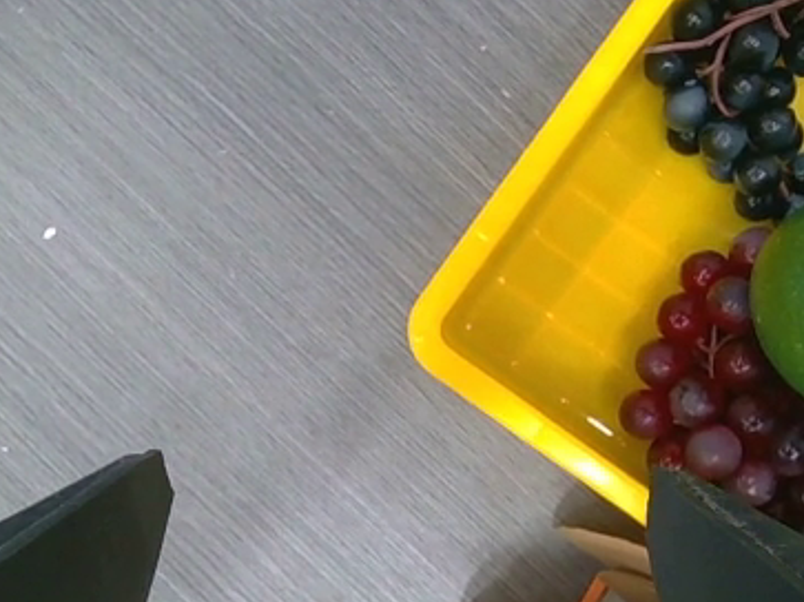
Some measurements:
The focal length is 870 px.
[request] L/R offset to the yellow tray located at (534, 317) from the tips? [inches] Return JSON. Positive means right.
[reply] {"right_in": 2.1}
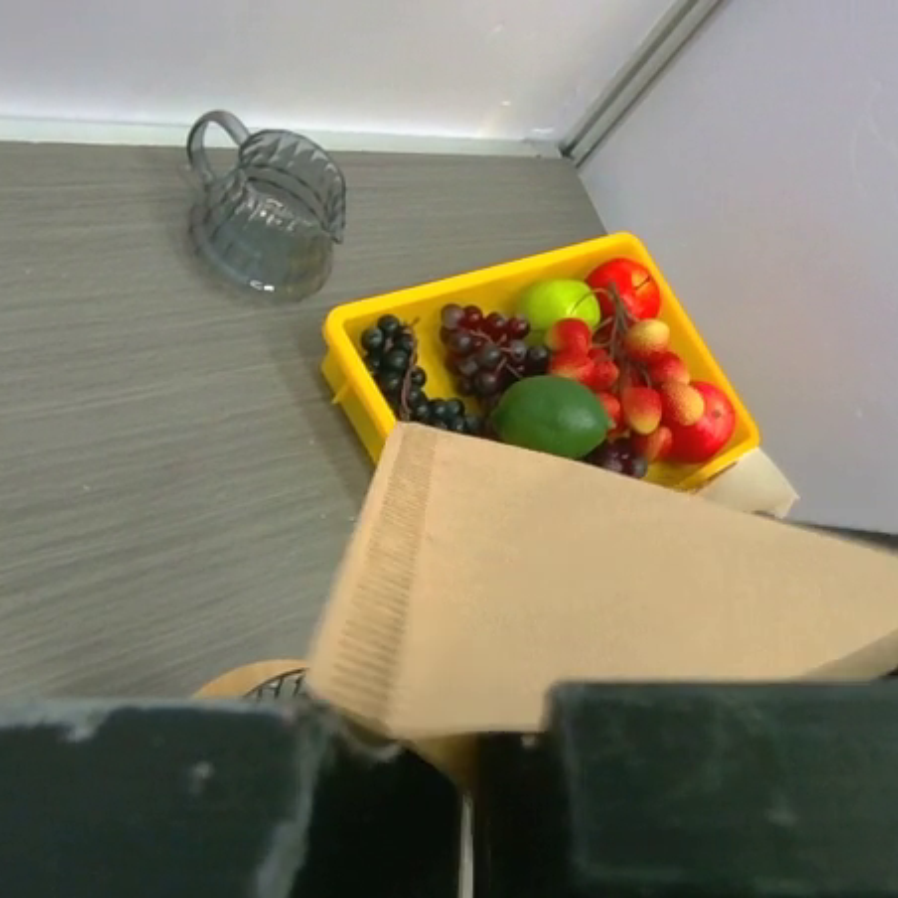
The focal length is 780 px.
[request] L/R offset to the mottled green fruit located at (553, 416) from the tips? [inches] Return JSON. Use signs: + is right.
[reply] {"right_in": 2.0}
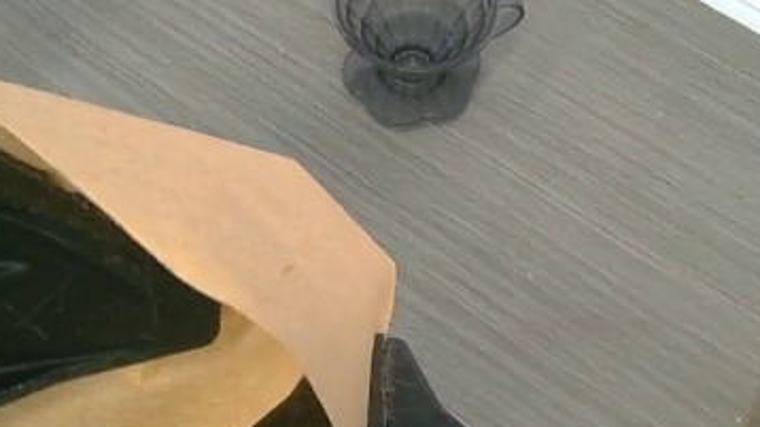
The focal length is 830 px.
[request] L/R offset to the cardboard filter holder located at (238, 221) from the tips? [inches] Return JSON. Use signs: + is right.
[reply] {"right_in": -0.7}
